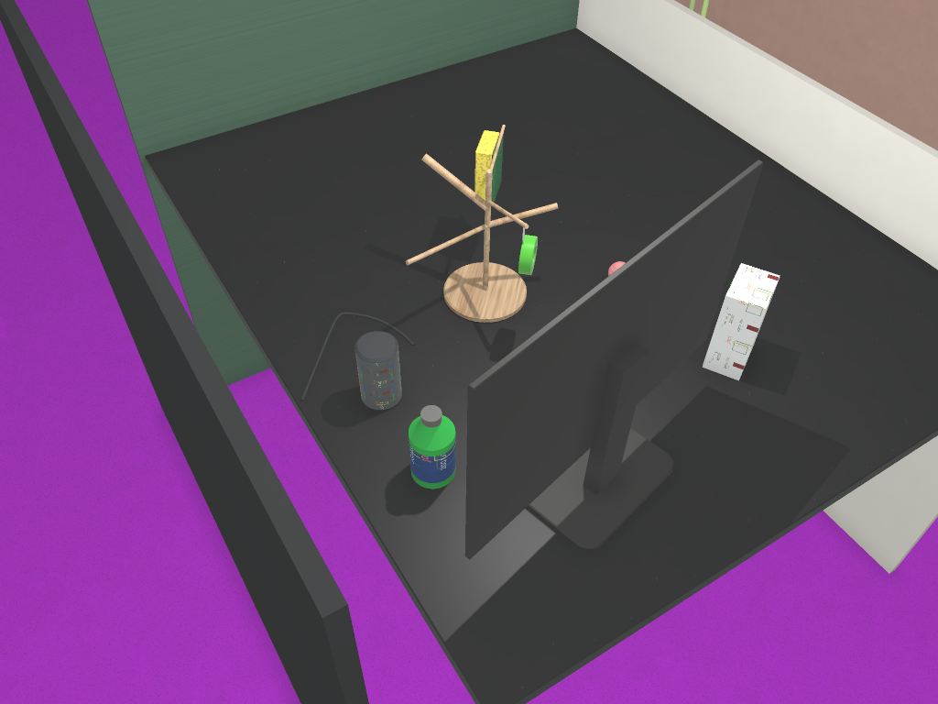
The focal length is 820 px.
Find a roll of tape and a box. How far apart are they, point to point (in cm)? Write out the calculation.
Roll of tape: at (528, 255), depth ≈ 126.0 cm
Box: at (740, 321), depth ≈ 129.4 cm
Offset in the image plane ≈ 35.0 cm
Depth offset = 129.4 - 126.0 = 3.4 cm
Straight-line distance = sqrt(offset in the image plane^2 + depth offset^2) = sqrt(35.0^2 + 3.4^2) = 35.2 cm
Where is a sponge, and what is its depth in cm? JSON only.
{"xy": [485, 161], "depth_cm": 136.8}
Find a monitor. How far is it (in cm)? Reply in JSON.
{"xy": [597, 386], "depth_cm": 104.7}
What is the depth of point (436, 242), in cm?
161.3
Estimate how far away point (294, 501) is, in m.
2.12
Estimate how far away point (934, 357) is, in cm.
142.0
